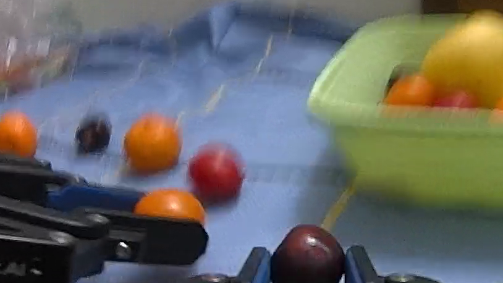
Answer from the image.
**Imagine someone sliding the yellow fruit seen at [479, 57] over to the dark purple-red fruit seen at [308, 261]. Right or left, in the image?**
left

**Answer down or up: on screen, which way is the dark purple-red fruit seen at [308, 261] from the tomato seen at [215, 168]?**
down

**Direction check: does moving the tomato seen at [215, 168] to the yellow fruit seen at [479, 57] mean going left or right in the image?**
right

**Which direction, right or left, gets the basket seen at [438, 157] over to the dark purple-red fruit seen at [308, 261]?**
left

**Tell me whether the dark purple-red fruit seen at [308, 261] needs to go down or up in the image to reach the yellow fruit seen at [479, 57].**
up

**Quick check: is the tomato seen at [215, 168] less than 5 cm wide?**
yes

